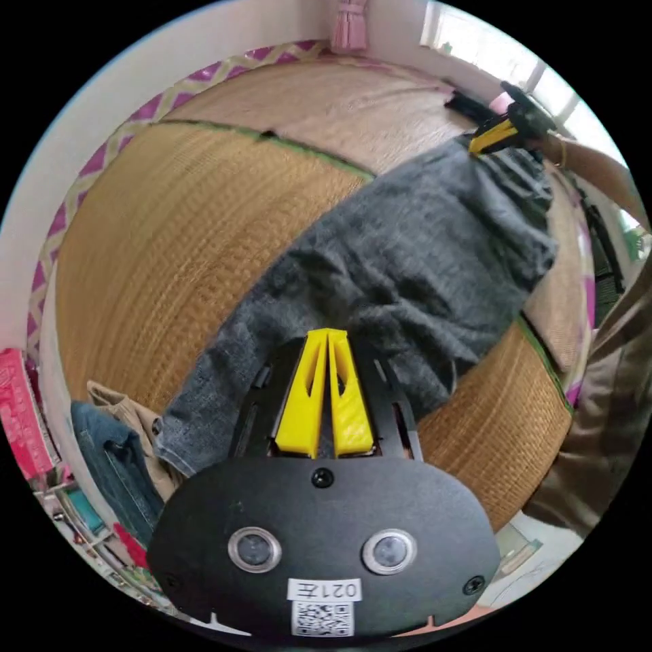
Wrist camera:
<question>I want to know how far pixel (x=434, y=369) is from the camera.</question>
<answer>224 mm</answer>
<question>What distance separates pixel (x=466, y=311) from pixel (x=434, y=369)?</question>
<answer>99 mm</answer>
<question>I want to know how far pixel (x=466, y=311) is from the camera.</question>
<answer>234 mm</answer>
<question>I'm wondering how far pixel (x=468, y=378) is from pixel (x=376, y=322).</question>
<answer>169 mm</answer>
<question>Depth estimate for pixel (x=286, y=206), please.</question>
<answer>265 mm</answer>
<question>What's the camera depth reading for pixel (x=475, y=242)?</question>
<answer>254 mm</answer>
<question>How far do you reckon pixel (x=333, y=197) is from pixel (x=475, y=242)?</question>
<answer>253 mm</answer>
